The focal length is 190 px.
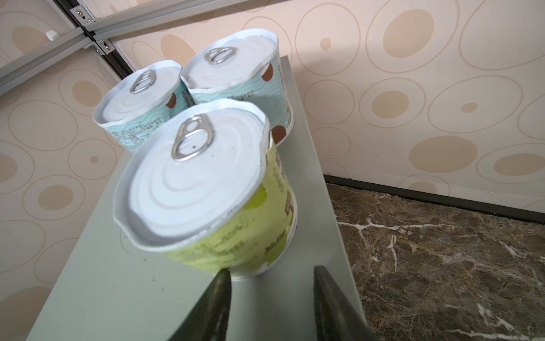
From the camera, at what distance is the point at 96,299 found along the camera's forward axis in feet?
0.416

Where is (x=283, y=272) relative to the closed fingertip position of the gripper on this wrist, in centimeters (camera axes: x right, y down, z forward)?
(0.7, 0.4, 1.3)

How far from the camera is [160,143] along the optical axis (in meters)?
0.107

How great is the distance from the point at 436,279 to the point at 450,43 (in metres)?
0.372

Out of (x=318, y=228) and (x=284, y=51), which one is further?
(x=284, y=51)

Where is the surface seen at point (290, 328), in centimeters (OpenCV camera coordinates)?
(0.9, 7.2, 9.2)

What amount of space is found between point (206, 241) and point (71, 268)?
0.162 meters

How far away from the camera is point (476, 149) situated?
35.3cm

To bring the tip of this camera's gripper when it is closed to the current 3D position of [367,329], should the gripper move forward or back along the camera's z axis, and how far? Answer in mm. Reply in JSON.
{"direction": "back", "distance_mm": 35}

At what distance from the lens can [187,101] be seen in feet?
0.497

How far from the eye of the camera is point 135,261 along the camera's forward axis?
13.6 centimetres

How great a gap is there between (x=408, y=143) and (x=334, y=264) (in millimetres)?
400

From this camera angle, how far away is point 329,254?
106mm

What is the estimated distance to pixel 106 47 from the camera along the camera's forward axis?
0.479 metres

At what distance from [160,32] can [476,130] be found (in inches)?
25.13

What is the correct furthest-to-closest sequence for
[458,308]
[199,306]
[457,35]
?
[458,308] → [457,35] → [199,306]

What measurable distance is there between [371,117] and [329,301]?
390mm

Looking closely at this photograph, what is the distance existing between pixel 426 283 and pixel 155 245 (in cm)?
47.4

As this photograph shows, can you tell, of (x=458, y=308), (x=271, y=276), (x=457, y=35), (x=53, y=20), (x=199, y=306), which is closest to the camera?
(x=199, y=306)

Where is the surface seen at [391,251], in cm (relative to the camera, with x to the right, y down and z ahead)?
(25.0, 16.1, 40.1)

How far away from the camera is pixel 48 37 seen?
409 millimetres

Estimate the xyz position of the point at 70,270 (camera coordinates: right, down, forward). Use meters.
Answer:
(-0.155, 0.073, 0.146)

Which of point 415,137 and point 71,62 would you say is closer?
point 415,137

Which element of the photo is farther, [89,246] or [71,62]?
[71,62]

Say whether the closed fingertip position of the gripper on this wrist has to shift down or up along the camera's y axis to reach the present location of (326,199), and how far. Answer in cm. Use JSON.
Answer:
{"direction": "up", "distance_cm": 3.2}

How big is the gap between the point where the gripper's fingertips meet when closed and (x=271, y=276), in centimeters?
1.5

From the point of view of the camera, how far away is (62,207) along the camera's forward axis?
476 mm
